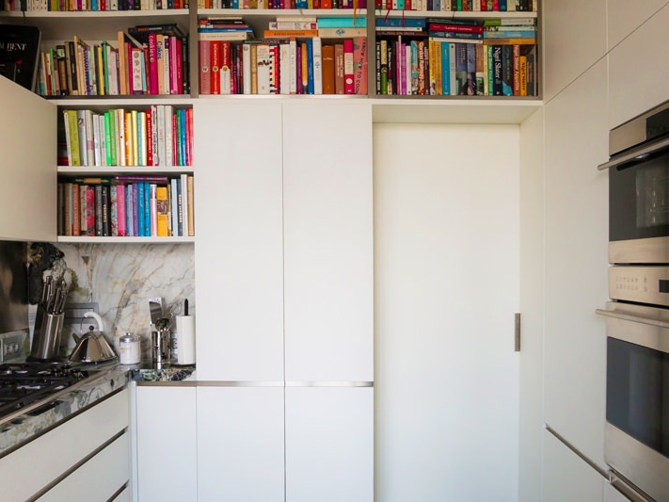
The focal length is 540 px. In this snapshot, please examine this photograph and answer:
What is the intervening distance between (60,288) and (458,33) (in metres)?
2.25

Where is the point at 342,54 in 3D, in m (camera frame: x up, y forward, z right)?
(0.93, 2.53, 0.04)

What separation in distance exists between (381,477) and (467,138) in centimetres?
183

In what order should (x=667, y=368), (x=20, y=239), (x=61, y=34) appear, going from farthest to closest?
(x=61, y=34) > (x=20, y=239) > (x=667, y=368)

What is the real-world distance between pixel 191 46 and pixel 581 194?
5.86 ft

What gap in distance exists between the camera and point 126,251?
9.11ft

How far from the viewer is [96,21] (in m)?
2.52

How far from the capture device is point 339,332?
2.50m

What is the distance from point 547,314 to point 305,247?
111 centimetres

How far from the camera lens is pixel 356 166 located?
2.48 m

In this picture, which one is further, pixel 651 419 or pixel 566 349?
pixel 566 349

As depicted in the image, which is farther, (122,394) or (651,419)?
(122,394)

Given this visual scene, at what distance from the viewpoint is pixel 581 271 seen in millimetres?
2111

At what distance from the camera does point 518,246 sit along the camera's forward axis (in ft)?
9.61

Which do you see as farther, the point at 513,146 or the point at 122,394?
the point at 513,146

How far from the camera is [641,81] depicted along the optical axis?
65.6 inches

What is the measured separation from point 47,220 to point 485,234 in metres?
2.16

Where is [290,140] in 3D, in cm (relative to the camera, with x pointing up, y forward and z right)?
(51, 247, -21)

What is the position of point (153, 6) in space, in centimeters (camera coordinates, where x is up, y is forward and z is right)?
(115, 246, -85)

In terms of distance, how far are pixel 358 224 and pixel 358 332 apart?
492mm

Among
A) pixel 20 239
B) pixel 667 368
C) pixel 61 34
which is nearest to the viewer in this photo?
pixel 667 368

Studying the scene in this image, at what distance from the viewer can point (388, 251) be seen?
291cm

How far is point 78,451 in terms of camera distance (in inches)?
78.4
